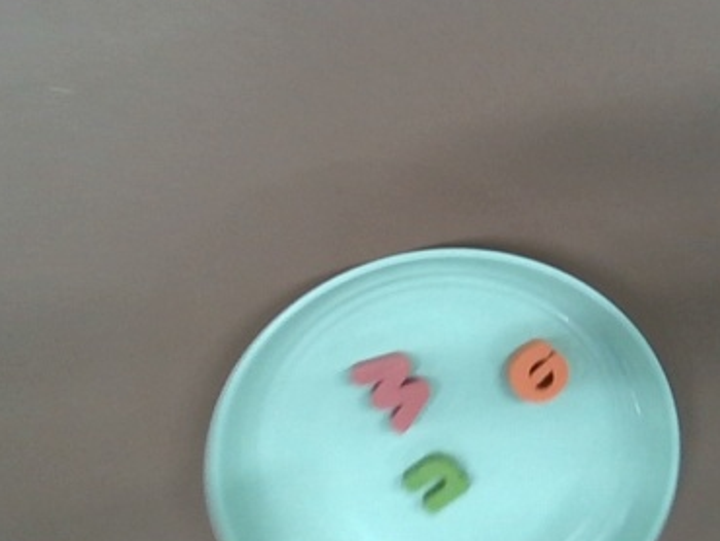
> How much distance separates the camera from the green plate at x=273, y=522? Measure in centimetres. Answer in a sentence.
The scene depth at the green plate at x=273, y=522 is 33.2 centimeters.
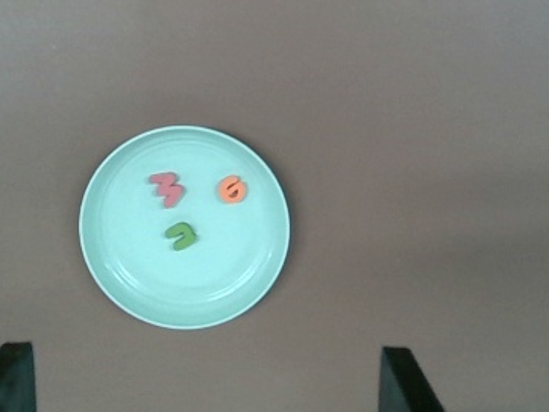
> How much distance separates the camera from the surface at x=23, y=88? Measure in centimetres. Answer in a sentence.
The scene depth at the surface at x=23, y=88 is 54.3 centimeters.
